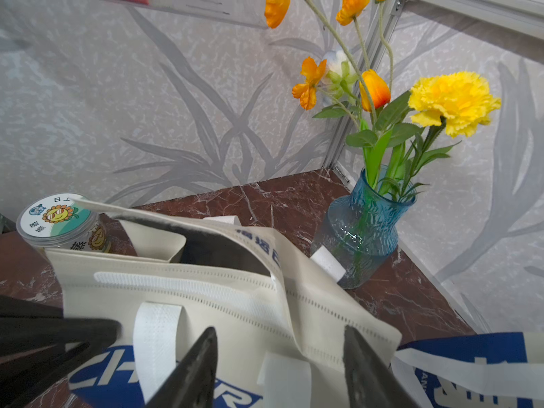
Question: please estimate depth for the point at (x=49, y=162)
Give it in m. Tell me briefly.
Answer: 0.397 m, roughly.

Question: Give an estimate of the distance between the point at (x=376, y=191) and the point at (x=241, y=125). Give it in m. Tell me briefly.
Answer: I'd say 0.317 m.

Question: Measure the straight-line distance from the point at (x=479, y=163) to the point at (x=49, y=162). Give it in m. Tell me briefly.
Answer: 0.736 m or so.

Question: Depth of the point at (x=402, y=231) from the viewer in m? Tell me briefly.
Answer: Roughly 0.536 m.

